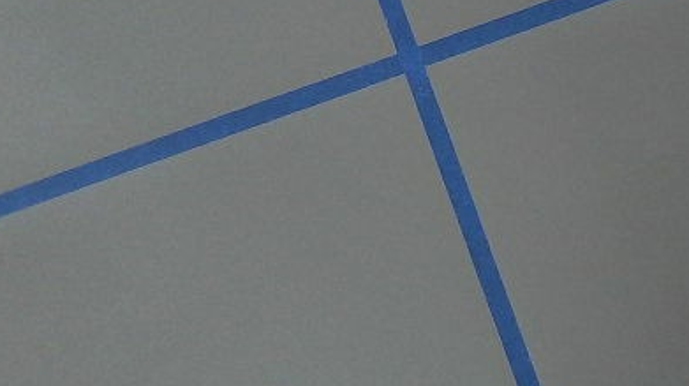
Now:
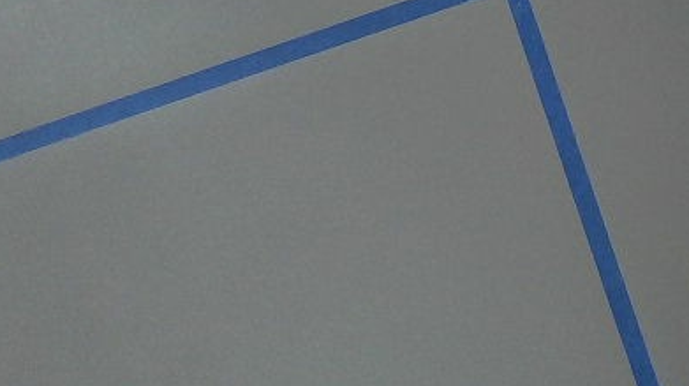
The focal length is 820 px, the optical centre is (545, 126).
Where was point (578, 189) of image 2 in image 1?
[484, 273]
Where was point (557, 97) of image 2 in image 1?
[461, 181]
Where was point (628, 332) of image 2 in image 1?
out of view
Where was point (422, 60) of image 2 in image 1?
[322, 147]
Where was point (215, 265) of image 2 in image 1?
[107, 365]
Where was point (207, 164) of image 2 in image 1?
[96, 260]
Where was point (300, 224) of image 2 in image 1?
[197, 319]
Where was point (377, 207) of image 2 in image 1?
[278, 298]
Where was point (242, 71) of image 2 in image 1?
[133, 162]
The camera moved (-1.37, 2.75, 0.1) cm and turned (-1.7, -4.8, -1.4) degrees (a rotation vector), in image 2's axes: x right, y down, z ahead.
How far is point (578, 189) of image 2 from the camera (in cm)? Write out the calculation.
In image 1: (484, 273)
Lens distortion: small
Corrected for the turn = (484, 273) rotated by (1.7, 4.8, 1.4) degrees = (550, 247)
Disparity in y = 247 - 189 = 58 px
Pixels from centre = 247 - 126 = 121 px
Depth = (focal length * move down - pixels from centre * move ahead) / disparity = (820 * 2.75 - 121 * 0.1) / 58 = (2255 - 12.1) / 58 = 2242.9 / 58 = 38.7 cm
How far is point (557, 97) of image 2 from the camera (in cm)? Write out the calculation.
In image 1: (461, 181)
Lens distortion: small
Corrected for the turn = (461, 181) rotated by (1.7, 4.8, 1.4) degrees = (529, 155)
Disparity in y = 155 - 97 = 58 px
Pixels from centre = 155 - 126 = 29 px
Depth = (focal length * move down - pixels from centre * move ahead) / disparity = (820 * 2.75 - 29 * 0.1) / 58 = (2255 - 2.9) / 58 = 2252.1 / 58 = 38.8 cm
